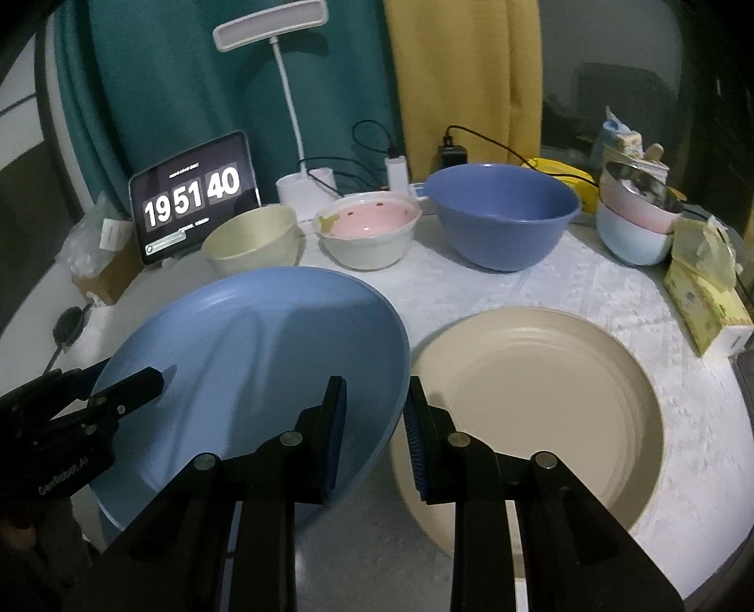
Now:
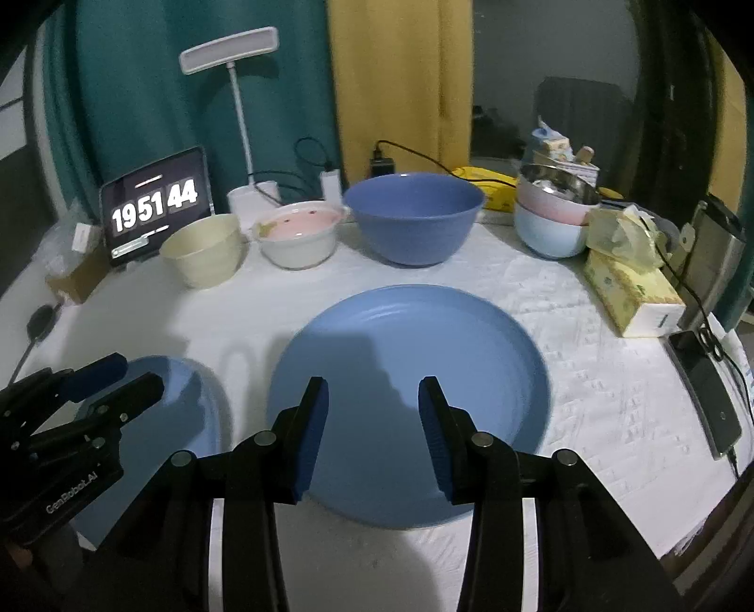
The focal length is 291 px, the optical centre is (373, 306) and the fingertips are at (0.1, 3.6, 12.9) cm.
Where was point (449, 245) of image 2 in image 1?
[543, 249]
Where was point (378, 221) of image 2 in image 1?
[468, 221]
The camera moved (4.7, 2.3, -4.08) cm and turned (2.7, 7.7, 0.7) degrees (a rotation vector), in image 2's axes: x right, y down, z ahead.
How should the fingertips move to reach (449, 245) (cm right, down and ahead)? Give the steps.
In image 1: (543, 249)
Lens distortion: too large to triangulate
Depth by eye: about 30.0 cm
Right of the camera: about 8.2 cm
Down from the camera: about -6.7 cm
Offset = (right, down, depth) - fingertips = (8.2, -6.7, 30.0) - (0.1, 3.6, 12.9) = (8.1, -10.3, 17.1) cm
Would the fingertips close on that exact spot? no
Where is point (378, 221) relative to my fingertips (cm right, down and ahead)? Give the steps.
In image 1: (468, 221)
Lens distortion: too large to triangulate
Depth by eye: about 27.7 cm
Right of the camera: about 0.5 cm
Down from the camera: about -8.4 cm
Offset = (right, down, depth) - fingertips = (0.5, -8.4, 27.7) - (0.1, 3.6, 12.9) = (0.4, -12.0, 14.8) cm
Would the fingertips close on that exact spot? no
